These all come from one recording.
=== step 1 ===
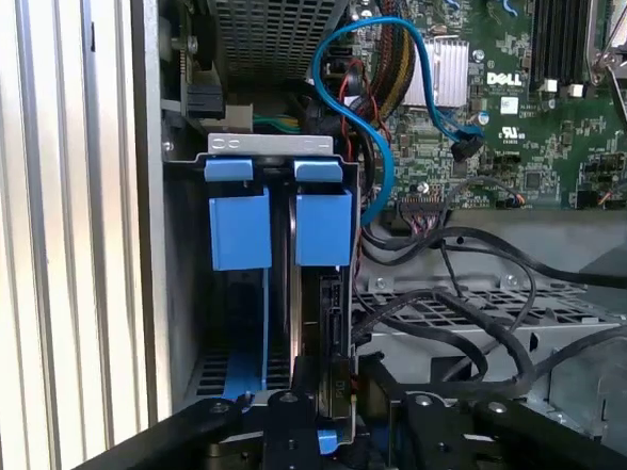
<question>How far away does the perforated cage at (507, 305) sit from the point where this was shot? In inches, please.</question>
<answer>10.9 inches</answer>
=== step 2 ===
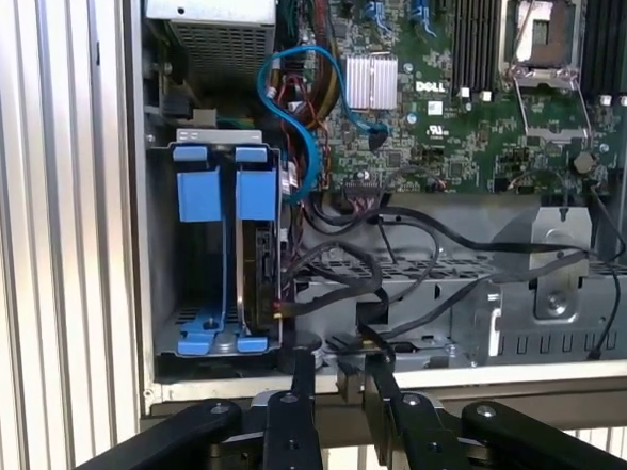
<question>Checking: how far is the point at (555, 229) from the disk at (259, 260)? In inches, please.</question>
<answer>8.9 inches</answer>
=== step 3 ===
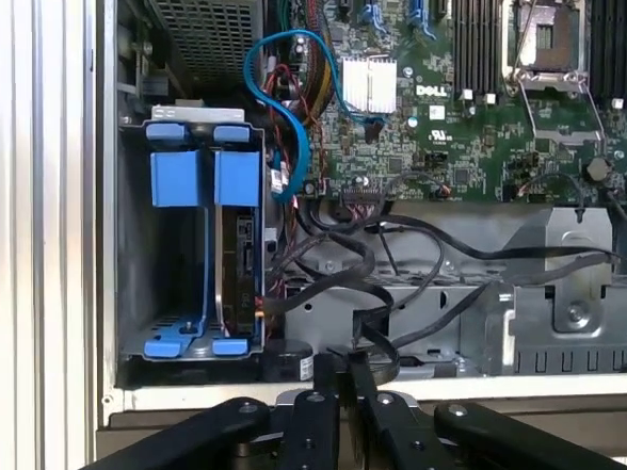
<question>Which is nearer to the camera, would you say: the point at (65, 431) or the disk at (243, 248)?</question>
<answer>the disk at (243, 248)</answer>
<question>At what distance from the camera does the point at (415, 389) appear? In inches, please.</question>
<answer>8.0 inches</answer>
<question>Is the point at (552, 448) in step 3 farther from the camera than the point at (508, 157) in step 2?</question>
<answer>no</answer>
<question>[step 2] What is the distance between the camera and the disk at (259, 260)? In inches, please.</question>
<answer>9.2 inches</answer>
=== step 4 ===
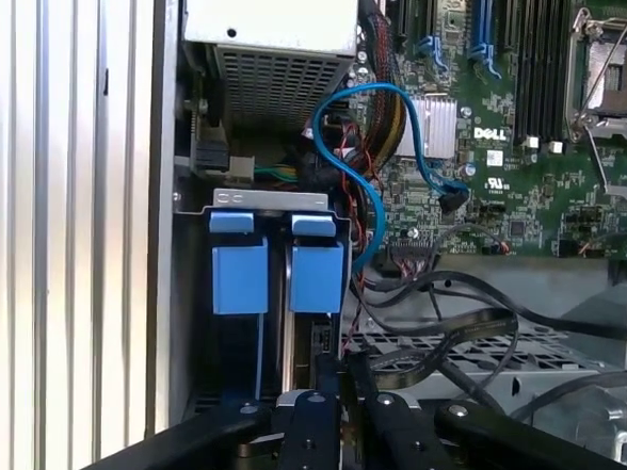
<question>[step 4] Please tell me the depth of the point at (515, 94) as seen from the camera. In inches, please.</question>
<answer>12.7 inches</answer>
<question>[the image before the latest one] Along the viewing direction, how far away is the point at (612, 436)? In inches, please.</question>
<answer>8.5 inches</answer>
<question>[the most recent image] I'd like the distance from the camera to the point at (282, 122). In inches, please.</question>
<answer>10.2 inches</answer>
